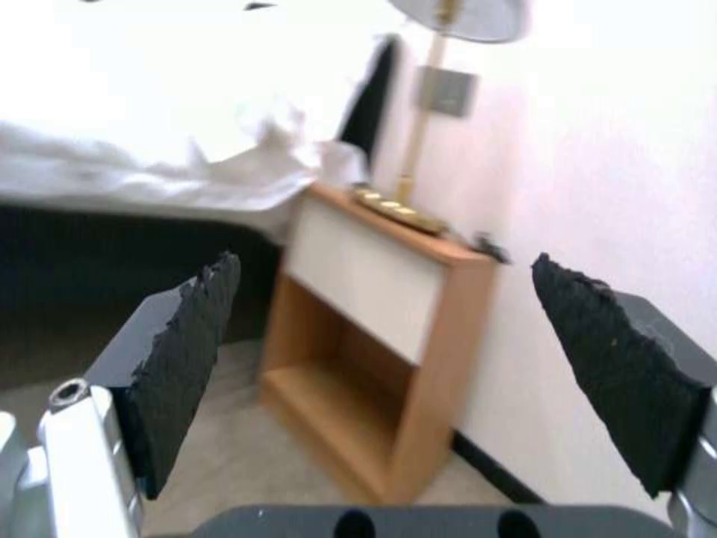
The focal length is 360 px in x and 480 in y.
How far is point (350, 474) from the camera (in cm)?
75.8
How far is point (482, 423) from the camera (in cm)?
98.0
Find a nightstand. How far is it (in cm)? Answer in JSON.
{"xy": [379, 307], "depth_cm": 68.8}
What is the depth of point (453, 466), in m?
0.97
